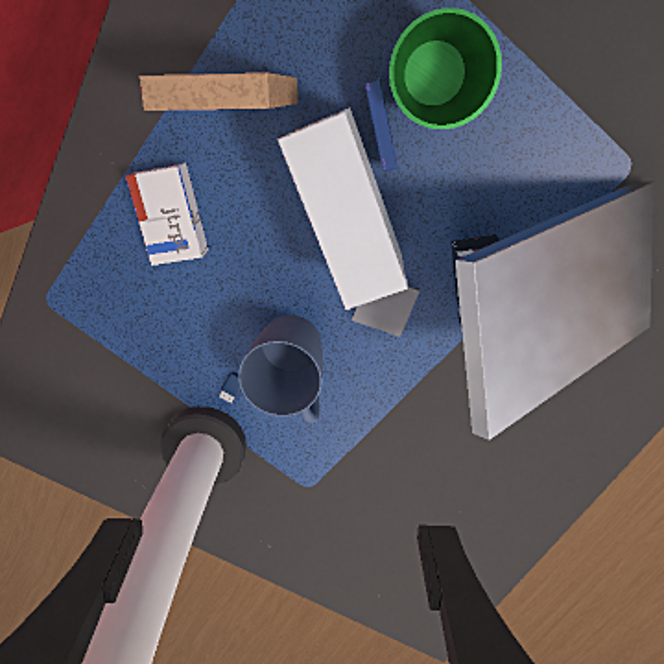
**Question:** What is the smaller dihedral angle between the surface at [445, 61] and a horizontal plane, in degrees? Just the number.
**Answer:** 0

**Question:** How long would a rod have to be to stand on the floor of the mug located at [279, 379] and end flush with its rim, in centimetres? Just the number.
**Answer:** 7.7

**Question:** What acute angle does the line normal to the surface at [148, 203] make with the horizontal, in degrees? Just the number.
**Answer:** 90

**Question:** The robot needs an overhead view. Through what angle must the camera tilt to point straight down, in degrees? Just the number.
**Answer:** 23

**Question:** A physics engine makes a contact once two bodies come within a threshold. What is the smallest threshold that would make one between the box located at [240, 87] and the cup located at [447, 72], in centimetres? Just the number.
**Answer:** 7.5

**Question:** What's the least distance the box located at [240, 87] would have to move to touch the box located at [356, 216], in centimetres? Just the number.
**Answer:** 1.9

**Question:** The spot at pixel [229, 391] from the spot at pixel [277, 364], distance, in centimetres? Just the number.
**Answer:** 5.9

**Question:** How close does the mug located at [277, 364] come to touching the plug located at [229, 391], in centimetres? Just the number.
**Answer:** 3.2

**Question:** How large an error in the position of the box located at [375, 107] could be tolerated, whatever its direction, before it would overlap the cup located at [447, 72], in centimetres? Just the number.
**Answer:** 1.0

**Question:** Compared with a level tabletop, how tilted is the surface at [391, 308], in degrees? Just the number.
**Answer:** 0

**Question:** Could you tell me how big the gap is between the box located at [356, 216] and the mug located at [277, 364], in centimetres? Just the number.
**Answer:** 5.9

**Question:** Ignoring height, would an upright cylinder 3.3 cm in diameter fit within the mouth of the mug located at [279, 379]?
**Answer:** Yes.

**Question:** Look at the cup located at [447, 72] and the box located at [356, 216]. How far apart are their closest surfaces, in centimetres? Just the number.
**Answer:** 3.5

